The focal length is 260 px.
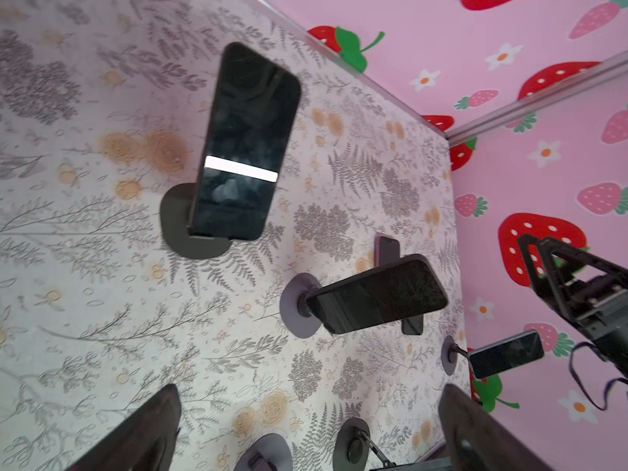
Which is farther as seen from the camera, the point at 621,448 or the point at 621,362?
the point at 621,448

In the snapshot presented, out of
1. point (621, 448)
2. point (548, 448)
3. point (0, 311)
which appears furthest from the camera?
point (548, 448)

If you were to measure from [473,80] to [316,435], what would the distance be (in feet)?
2.402

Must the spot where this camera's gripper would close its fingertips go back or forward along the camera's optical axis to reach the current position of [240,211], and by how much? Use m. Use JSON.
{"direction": "forward", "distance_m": 0.152}

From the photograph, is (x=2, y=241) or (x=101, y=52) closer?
(x=2, y=241)

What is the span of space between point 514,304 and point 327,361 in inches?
22.20

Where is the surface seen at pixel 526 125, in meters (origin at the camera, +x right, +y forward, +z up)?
(0.516, 0.649, 0.250)

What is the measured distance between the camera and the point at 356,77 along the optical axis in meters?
0.515

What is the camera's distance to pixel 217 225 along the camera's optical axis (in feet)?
0.781

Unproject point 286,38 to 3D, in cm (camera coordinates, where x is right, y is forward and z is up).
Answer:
(-4.2, 41.7, 28.4)

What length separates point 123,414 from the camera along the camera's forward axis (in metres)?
0.232

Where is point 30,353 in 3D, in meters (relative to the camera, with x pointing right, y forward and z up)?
(-0.223, 0.203, -0.087)

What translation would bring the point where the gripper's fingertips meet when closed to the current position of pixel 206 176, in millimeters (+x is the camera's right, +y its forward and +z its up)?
(-89, 125, 98)

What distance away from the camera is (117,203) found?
25.3 cm

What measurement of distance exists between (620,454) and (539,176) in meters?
0.547

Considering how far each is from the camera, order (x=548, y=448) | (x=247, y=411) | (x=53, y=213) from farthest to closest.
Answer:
(x=548, y=448) > (x=247, y=411) > (x=53, y=213)

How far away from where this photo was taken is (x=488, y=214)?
0.709 meters

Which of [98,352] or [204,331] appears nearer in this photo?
[98,352]

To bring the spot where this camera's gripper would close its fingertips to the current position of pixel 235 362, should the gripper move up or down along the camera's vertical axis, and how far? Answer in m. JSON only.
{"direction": "down", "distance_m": 0.084}

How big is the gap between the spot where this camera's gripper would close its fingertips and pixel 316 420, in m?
0.322

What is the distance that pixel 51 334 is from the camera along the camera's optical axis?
0.212m

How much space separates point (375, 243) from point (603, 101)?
0.561 meters

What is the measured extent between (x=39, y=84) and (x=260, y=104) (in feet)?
0.635

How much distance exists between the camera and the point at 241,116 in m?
0.216

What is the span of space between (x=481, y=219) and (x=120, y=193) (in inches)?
31.35

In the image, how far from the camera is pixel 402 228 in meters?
0.545

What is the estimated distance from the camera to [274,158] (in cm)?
24.4
